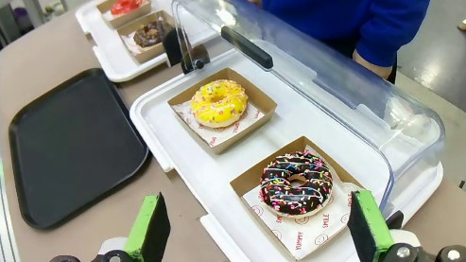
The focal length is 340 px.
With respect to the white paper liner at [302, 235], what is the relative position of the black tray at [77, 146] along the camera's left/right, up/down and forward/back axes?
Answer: left by 39.6 centimetres, up by 8.3 centimetres, forward by 13.5 centimetres
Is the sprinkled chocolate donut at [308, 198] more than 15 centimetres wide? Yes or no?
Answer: no
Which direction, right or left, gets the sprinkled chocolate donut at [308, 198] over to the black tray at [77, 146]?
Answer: left
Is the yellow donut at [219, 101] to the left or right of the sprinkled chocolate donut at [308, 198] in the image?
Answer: left
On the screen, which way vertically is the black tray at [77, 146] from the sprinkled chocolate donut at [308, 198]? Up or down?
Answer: up
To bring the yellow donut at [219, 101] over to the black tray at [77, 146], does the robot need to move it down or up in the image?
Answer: down
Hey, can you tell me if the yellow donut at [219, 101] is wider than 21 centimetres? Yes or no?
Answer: no
